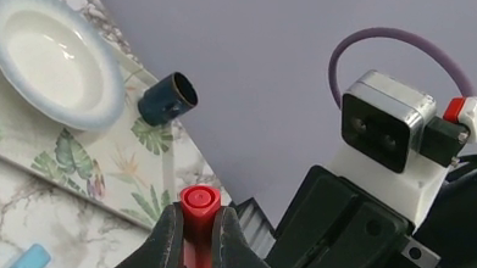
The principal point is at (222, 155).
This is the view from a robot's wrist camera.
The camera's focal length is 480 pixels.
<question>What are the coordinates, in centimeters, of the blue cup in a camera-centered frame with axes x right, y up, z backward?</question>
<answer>(-8.3, 8.8, -73.4)</answer>
